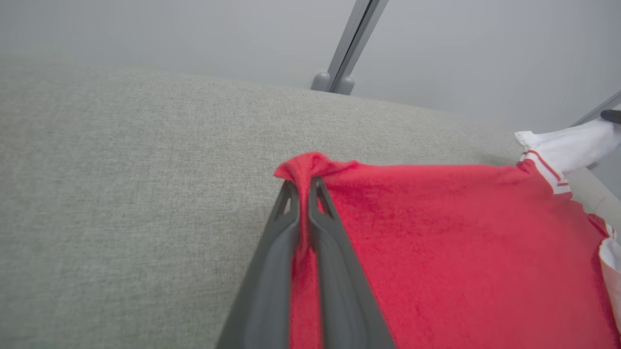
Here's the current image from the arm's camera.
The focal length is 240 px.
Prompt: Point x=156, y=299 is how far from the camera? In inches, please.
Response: 4.7 inches

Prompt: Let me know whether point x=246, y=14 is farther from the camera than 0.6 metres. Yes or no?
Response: no

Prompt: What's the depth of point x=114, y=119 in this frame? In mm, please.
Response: 183 millimetres

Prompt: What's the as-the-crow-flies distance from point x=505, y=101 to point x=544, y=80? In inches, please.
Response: 4.6 inches

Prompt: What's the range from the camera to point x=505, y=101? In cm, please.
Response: 76.3 centimetres

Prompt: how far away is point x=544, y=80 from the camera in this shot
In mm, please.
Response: 709 millimetres

